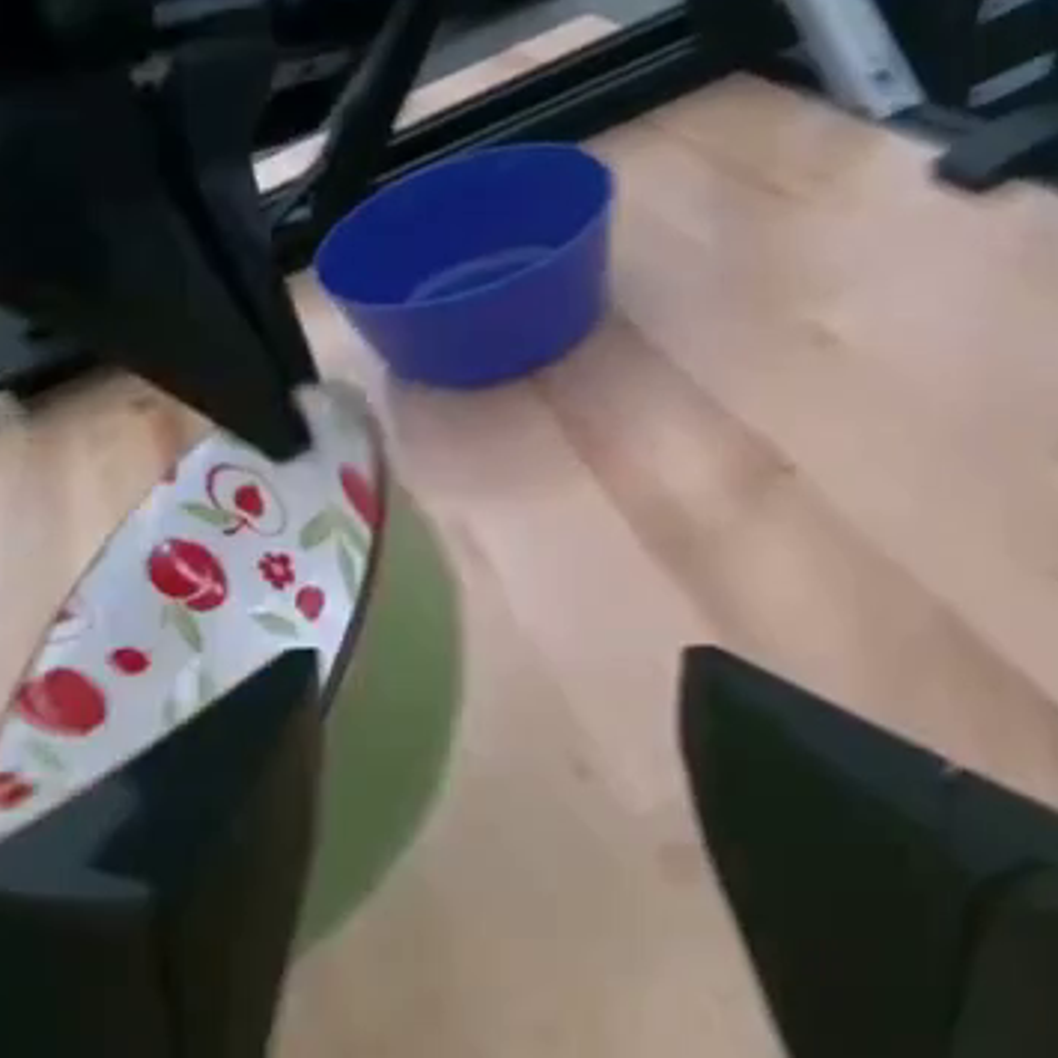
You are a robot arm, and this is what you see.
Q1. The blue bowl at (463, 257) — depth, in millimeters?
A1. ~420mm

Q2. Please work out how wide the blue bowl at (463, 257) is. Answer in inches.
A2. ~4.2in

